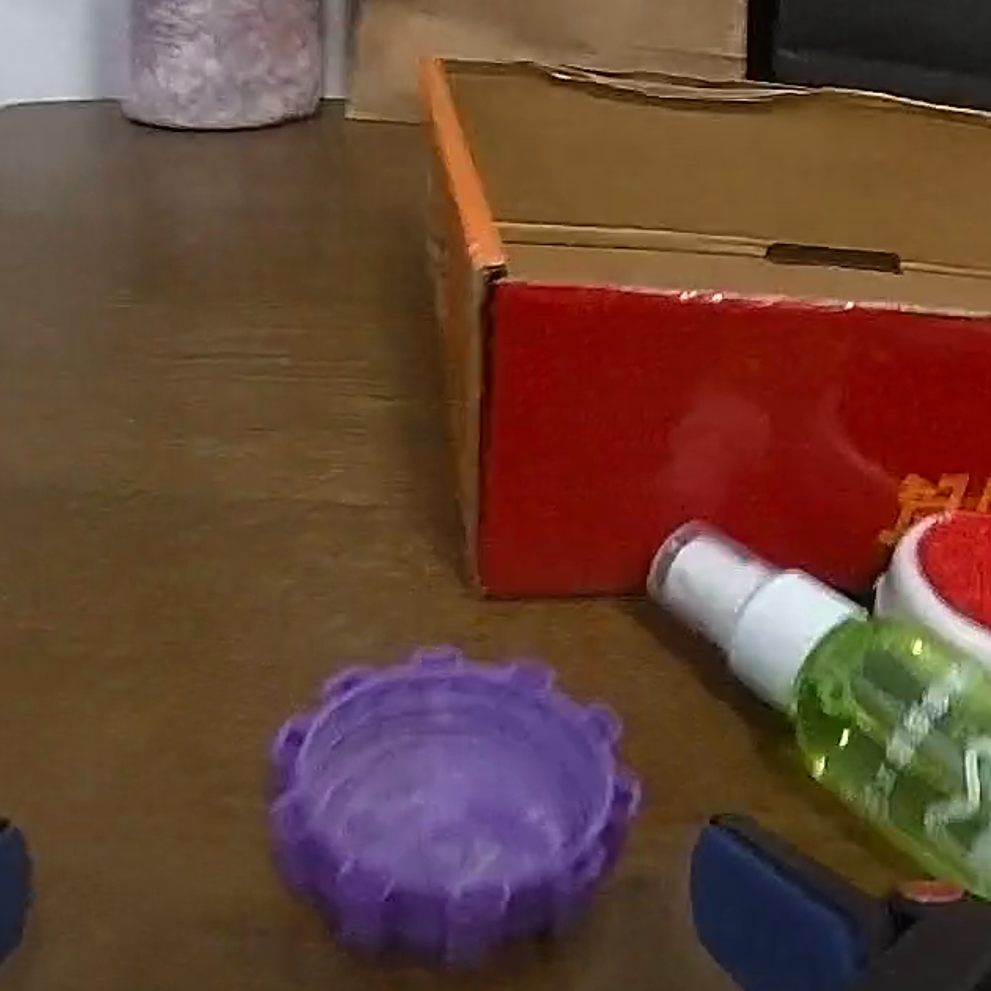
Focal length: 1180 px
Which has the lower depth value, the red cardboard box at (803, 318) or the purple lid at (452, 809)?
Answer:
The purple lid.
Hey, how wide's the purple lid at (452, 809)?
Answer:
Roughly 53 millimeters.
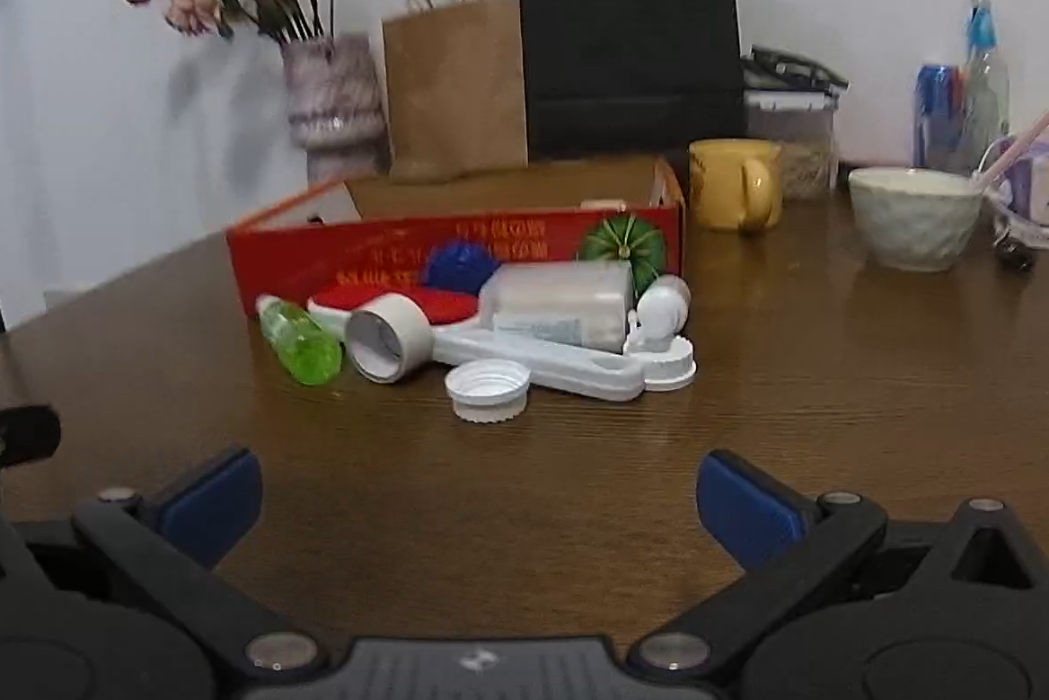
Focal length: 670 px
Which has the lower depth value, the yellow mug or the white cap at (491, 388)?
Answer:
The white cap.
Hey, how wide's the white cap at (491, 388)?
Answer:
Roughly 38 millimeters.
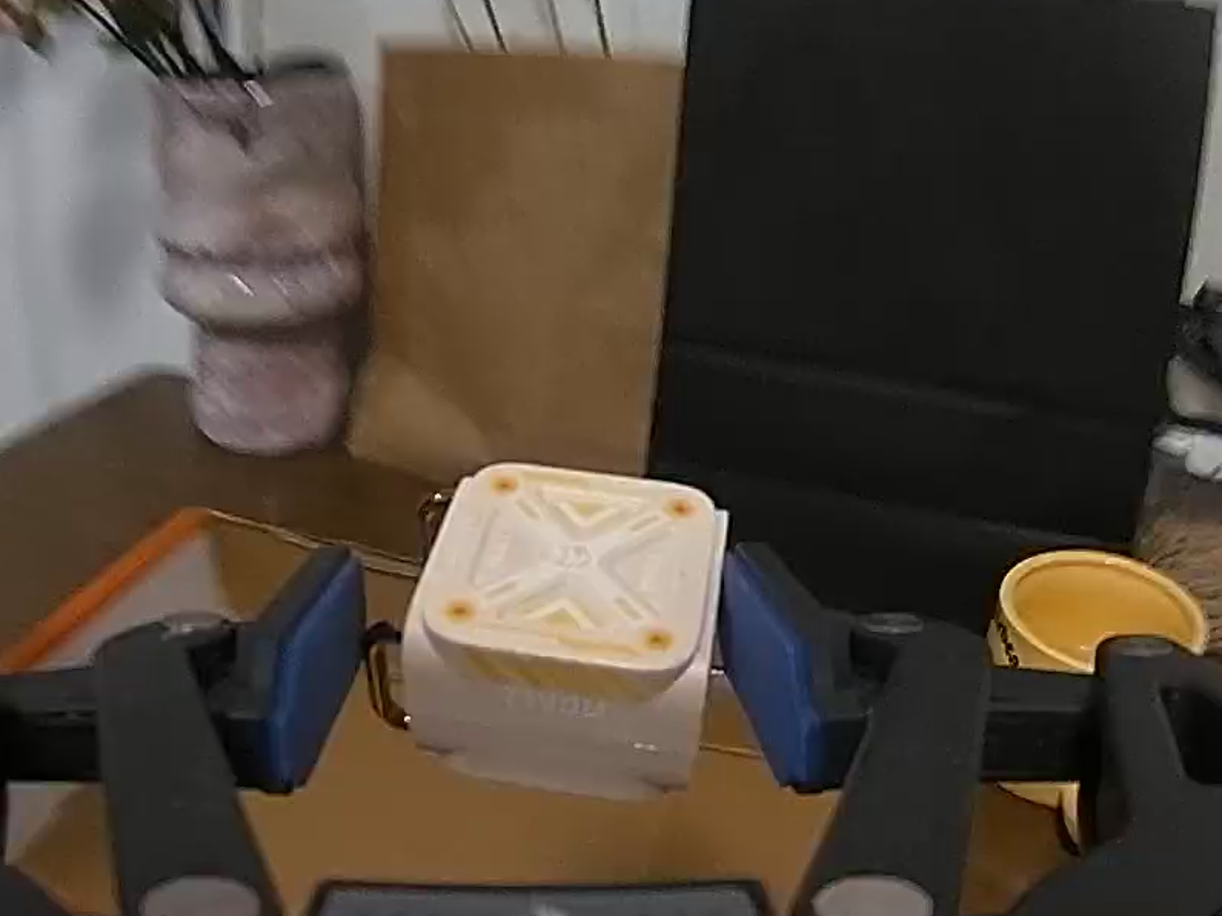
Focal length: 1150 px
Which has the lower depth value, the yellow mug at (1081, 598) or the vase?
Answer:
The yellow mug.
Hey, how wide's the vase?
Answer:
Roughly 126 millimeters.
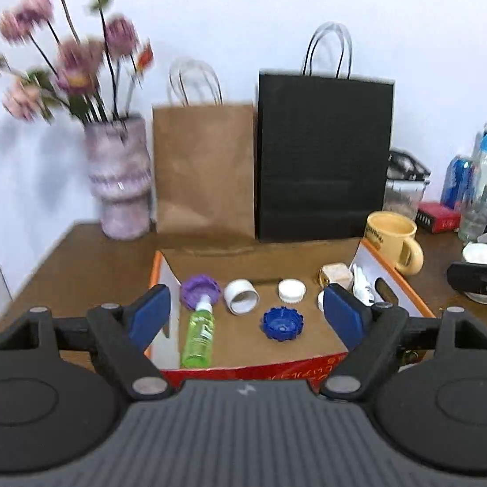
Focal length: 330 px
Which has the lower depth value, the blue can or the box at (243, 355)?
Answer:
The box.
